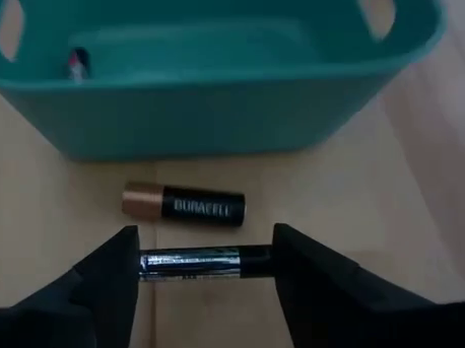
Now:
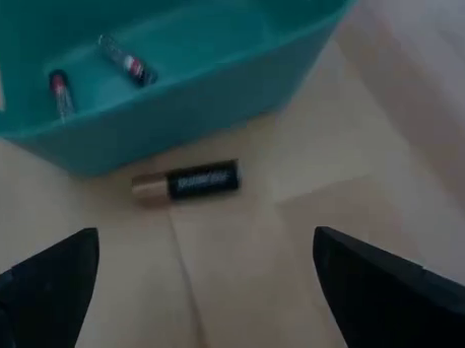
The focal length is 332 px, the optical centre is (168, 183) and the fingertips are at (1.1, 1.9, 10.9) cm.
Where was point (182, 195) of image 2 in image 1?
[175, 216]
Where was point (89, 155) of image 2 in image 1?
[86, 138]
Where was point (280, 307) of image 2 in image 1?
out of view
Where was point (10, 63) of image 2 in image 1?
[38, 21]
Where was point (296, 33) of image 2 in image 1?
[355, 67]
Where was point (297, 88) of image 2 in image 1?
[332, 135]
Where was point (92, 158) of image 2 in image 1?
[88, 143]
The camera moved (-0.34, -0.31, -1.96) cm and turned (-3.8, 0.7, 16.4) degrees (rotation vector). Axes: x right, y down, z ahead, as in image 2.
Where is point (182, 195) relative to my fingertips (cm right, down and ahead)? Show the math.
Match in image 1: (175, 216)
Lens distortion: small
With the camera's turn undone = (175, 216) rotated by (3.8, -0.7, -16.4) degrees = (177, 191)
Shift in x = 177 - 182 = -5 px, too small to triangulate
Depth ~ 15.2 cm
Right of the camera = (x - centre x) * depth / focal length = (182 - 168) * 15.2 / 332 = 0.6 cm
Down from the camera = (y - centre y) * depth / focal length = (195 - 183) * 15.2 / 332 = 0.5 cm
From the fingertips = (right, down, depth) - fingertips = (0.6, 0.5, 15.2) - (1.1, 1.9, 10.9) = (-0.5, -1.4, 4.3) cm
Between the fingers? no
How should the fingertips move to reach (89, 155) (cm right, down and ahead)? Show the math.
Match in image 1: (86, 138)
Lens distortion: small
With the camera's turn undone = (86, 138) rotated by (3.8, -0.7, -16.4) degrees = (68, 141)
Shift in x = 68 - 89 = -21 px
Pixels from centre = 68 - 168 = -100 px
Depth = (focal length * move right - pixels from centre * move ahead) / shift = (332 * (-0.34) - (-100) * (-1.96)) / (-21) = (-112.88 - 196) / (-21) = -308.88 / (-21) = 14.7 cm
Right of the camera = (x - centre x) * depth / focal length = (89 - 168) * 14.7 / 332 = -3.5 cm
Down from the camera = (y - centre y) * depth / focal length = (155 - 183) * 14.7 / 332 = -1.2 cm
From the fingertips = (right, down, depth) - fingertips = (-3.5, -1.2, 14.7) - (1.1, 1.9, 10.9) = (-4.6, -3.1, 3.8) cm
Between the fingers? no
